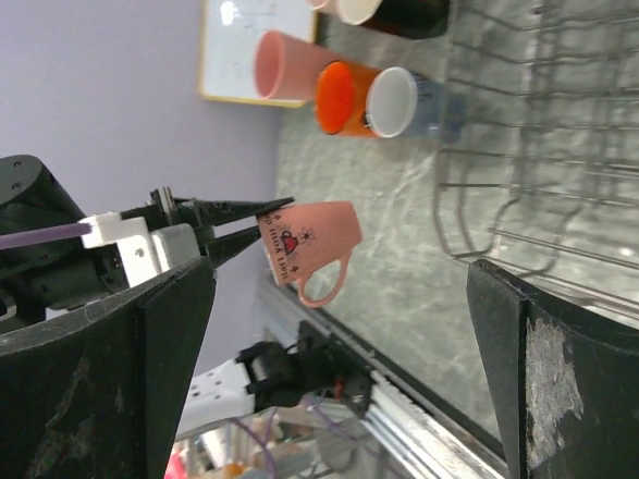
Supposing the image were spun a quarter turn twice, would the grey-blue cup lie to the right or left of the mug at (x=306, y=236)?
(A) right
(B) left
B
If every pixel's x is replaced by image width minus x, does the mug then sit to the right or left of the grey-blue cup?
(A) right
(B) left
A
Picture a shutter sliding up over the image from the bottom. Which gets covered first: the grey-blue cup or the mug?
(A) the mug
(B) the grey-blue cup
A
